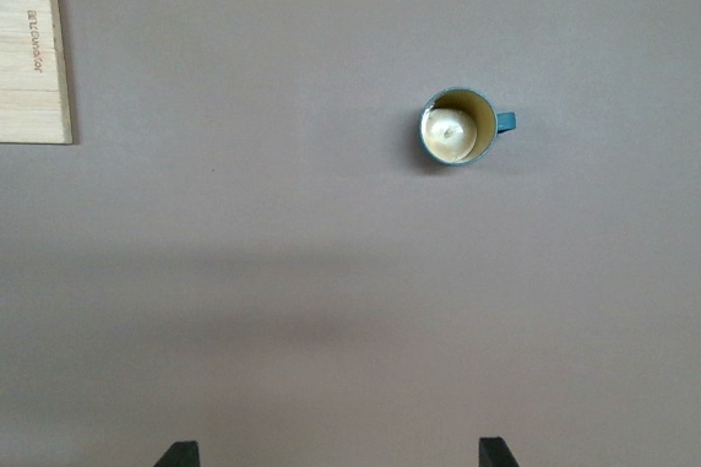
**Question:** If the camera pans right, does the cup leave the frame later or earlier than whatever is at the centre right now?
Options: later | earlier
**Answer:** later

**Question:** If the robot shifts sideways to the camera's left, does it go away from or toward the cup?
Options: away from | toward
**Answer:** away from

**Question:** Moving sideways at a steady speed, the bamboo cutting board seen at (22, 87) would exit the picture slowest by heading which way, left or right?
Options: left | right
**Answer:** right

